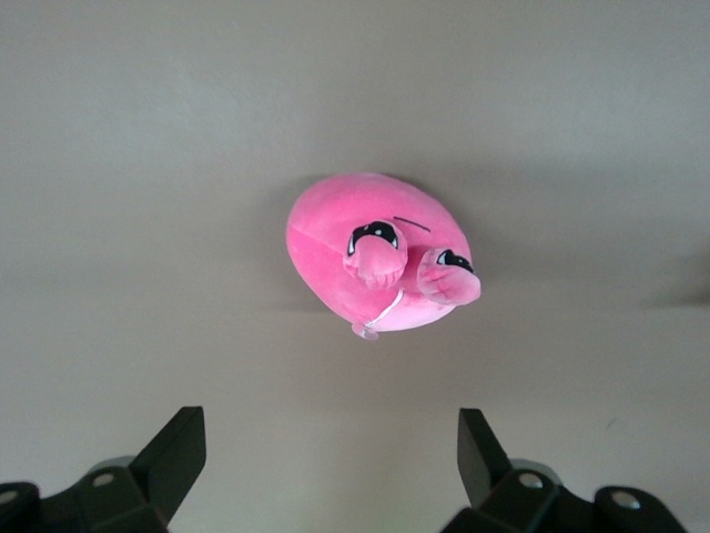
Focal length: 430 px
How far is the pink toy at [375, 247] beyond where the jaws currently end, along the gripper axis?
roughly 15.6 centimetres
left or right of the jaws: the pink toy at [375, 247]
right
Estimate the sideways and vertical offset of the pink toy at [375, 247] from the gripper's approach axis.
right: 2.2 centimetres, then up: 6.6 centimetres
